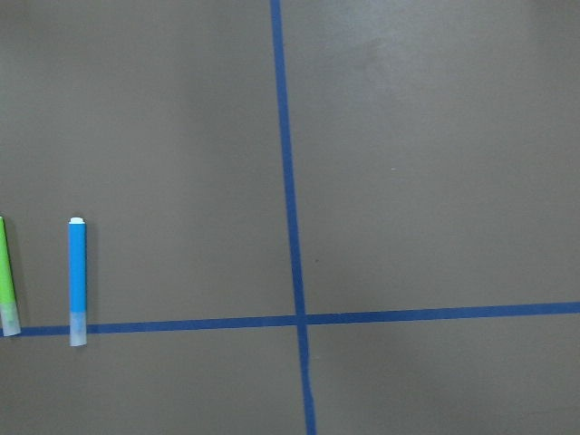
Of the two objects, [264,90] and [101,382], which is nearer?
[264,90]

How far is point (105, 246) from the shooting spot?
0.434 m

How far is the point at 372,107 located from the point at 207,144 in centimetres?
16.4

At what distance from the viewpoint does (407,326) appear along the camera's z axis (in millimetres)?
389

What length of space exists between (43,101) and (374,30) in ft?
1.146

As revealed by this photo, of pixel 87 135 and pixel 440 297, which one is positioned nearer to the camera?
pixel 440 297

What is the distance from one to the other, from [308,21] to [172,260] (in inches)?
10.58

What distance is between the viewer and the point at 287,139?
1.321 ft

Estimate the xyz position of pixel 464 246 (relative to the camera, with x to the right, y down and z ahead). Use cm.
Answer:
(15.8, 2.7, 37.9)

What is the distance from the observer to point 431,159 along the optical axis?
38.2 centimetres

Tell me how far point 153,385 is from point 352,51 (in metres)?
0.385

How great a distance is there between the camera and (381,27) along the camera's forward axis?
38.7 cm

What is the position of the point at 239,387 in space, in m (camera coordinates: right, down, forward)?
(-0.050, 0.170, 0.414)

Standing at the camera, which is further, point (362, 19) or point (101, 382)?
point (101, 382)

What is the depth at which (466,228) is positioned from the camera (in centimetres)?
37.9

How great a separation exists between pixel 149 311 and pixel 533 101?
0.414 m

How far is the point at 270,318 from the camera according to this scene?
0.408 meters

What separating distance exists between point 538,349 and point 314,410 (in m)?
0.211

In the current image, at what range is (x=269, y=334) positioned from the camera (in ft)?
1.340

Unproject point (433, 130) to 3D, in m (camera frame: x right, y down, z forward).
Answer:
(0.131, -0.078, 0.382)

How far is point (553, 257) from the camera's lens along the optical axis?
0.368 metres
